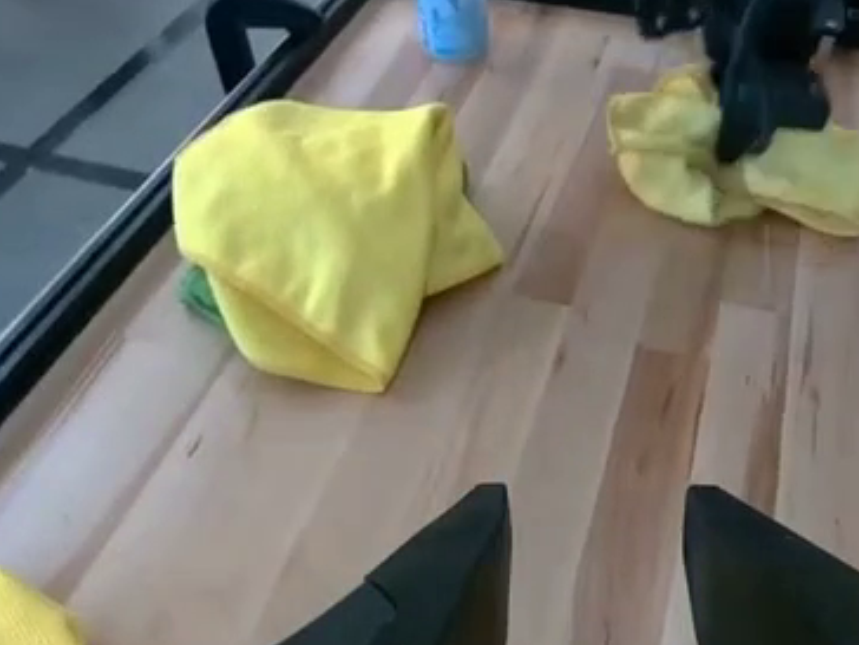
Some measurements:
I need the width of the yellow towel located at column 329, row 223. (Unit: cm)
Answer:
About 15.8cm across.
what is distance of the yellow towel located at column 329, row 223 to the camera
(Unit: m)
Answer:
The yellow towel located at column 329, row 223 sits about 0.418m away.
